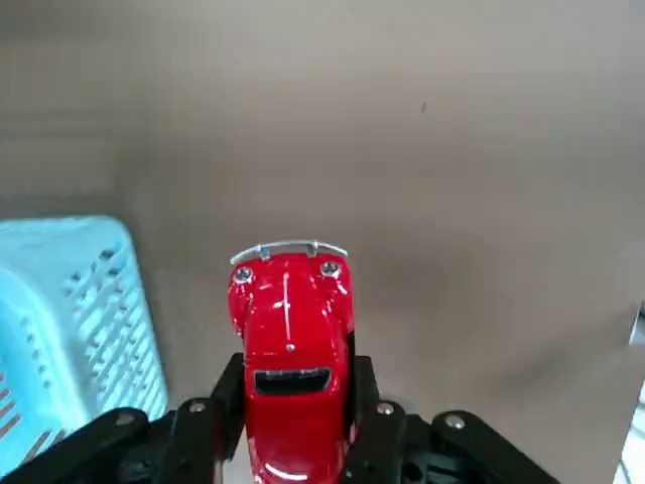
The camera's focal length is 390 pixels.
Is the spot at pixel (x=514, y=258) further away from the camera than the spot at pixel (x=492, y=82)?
Yes.
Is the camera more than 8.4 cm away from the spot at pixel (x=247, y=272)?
Yes.
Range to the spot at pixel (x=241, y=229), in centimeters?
41.2
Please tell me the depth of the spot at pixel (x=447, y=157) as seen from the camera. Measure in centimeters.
38.9
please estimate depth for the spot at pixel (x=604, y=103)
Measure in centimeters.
37.2
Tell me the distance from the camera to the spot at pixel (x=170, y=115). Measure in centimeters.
37.2
